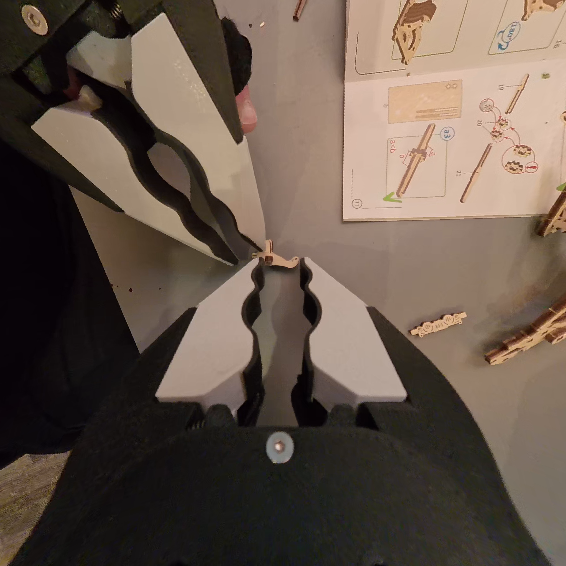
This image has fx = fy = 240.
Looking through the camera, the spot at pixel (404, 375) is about 6.9 centimetres away.
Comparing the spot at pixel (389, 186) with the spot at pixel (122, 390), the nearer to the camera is the spot at pixel (122, 390).
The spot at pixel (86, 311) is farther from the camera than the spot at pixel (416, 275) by 4.1 centimetres.
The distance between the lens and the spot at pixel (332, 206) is 15.5 centimetres.
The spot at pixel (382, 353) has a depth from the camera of 7.5 centimetres.
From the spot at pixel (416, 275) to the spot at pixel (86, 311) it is 24.4 centimetres.
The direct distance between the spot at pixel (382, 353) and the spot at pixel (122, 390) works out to 7.6 centimetres.
